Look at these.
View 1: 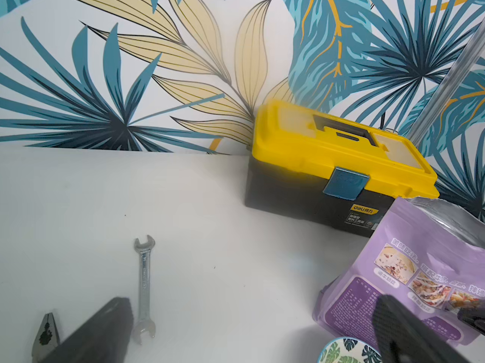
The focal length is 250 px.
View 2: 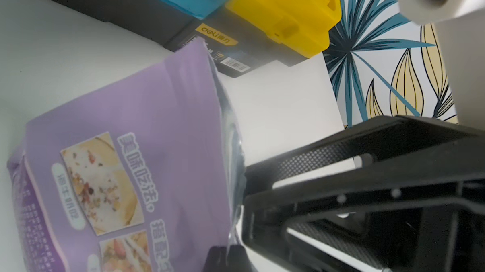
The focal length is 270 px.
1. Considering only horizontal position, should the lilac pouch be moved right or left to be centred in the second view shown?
right
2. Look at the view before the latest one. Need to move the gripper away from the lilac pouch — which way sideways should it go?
left
